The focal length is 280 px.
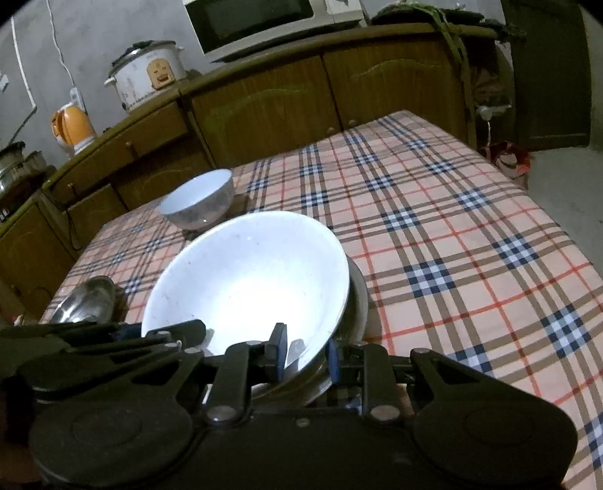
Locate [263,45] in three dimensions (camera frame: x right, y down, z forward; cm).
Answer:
(-11.8, -61.1, 58.5)

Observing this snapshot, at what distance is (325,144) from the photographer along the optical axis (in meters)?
0.56

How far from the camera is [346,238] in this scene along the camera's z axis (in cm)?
32.0

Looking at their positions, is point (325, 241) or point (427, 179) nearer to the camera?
point (325, 241)

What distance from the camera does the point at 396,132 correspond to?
513 mm

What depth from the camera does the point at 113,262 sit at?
46.7 centimetres

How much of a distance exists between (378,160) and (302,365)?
0.42 metres

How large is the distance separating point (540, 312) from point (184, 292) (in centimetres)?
29.5

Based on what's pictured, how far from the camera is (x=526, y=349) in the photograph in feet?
0.53

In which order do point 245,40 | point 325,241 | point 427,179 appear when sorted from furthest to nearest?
1. point 245,40
2. point 427,179
3. point 325,241

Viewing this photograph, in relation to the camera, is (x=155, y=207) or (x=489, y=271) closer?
(x=489, y=271)

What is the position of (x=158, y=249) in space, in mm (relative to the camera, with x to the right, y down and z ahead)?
(-253, -34, 438)

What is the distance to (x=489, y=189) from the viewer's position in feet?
0.98

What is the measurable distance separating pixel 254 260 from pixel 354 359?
146mm

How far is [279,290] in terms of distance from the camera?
0.703ft

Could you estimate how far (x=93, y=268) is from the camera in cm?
48.0

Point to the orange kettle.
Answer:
[72, 129]

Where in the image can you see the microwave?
[257, 20]

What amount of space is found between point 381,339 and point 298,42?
2.233ft
